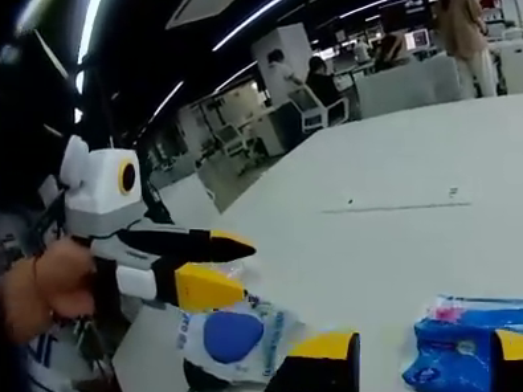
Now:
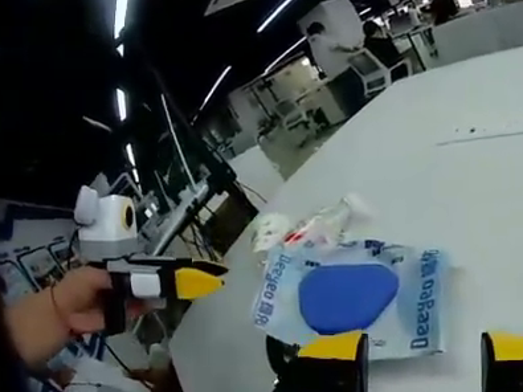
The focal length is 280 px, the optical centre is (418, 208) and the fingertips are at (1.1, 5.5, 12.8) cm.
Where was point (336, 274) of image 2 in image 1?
[227, 319]
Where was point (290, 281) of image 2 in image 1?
[198, 320]
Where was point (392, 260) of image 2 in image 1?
[261, 313]
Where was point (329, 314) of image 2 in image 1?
[221, 348]
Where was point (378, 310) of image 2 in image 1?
[248, 348]
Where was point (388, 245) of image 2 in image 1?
[261, 302]
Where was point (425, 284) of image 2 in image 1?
[275, 334]
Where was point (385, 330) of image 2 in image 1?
[251, 362]
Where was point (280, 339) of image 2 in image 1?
[192, 363]
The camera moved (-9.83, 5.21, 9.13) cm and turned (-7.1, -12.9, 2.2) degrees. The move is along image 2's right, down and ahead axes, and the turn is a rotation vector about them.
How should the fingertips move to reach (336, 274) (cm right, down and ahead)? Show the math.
In image 1: (227, 319)
Lens distortion: too large to triangulate
Estimated depth ≈ 26.6 cm
Right of the camera ≈ -8.1 cm
Down from the camera ≈ 6.6 cm
From the fingertips = (right, down, depth) - fingertips = (-8.1, 6.6, 26.6) - (1.1, 5.5, 12.8) = (-9.2, 1.1, 13.8) cm
Would the fingertips close on that exact spot? no
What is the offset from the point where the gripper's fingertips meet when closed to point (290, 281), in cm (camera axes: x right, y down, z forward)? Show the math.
In image 1: (198, 320)
Lens distortion: too large to triangulate
Estimated depth ≈ 27.9 cm
Right of the camera ≈ -14.1 cm
Down from the camera ≈ 8.0 cm
From the fingertips = (right, down, depth) - fingertips = (-14.1, 8.0, 27.9) - (1.1, 5.5, 12.8) = (-15.2, 2.5, 15.1) cm
Would the fingertips close on that exact spot? no
